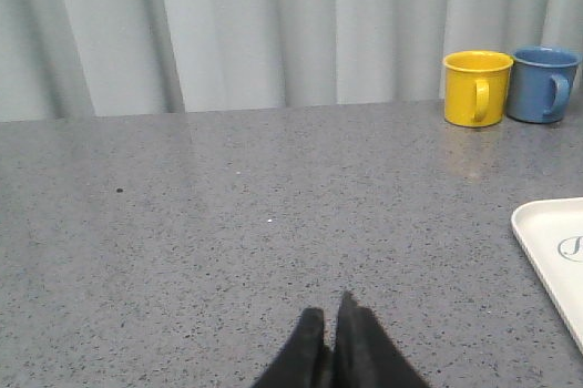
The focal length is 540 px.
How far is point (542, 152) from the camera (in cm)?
56.1
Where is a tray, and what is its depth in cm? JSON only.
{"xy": [566, 236], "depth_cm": 42.4}
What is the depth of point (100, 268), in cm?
41.9
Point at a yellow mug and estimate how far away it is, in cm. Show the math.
Pixel: (476, 74)
Endpoints: (446, 89), (507, 89)
Size in pixels = 507 - 446 = 61 px
True size: about 6.6 cm
Distance from the camera = focal length * true size / size in pixels = 540 * 6.6 / 61 = 58.4 cm
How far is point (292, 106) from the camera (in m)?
0.707
